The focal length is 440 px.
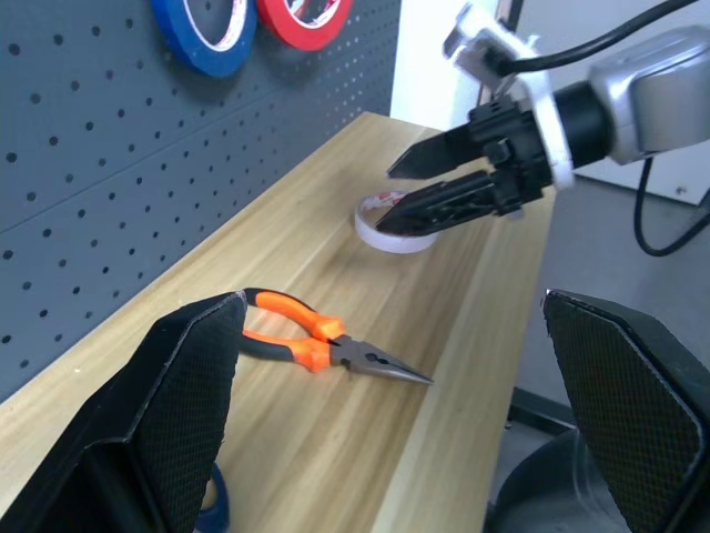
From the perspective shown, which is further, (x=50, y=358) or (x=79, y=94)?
(x=50, y=358)

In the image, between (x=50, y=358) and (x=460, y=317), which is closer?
(x=50, y=358)

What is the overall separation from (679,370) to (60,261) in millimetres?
321

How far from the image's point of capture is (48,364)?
297 mm

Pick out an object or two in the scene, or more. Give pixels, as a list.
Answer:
- whitish tape [386,241]

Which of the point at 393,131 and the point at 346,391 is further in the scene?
the point at 393,131

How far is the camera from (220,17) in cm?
32.2

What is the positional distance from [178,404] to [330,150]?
52.3 centimetres

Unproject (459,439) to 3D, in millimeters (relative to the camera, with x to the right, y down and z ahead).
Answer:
(70, 113, 284)

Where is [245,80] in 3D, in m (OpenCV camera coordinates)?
(-0.094, -0.163, 0.380)

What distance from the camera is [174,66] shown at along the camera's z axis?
0.996 feet

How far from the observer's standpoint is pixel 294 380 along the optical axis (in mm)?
308

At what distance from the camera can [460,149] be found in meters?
0.306

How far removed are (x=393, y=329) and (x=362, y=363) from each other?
5.9cm

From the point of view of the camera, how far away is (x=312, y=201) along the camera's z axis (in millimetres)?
472

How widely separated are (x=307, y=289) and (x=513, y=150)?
19.7cm

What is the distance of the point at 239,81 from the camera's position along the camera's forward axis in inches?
14.65

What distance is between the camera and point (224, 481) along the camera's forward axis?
0.253 m
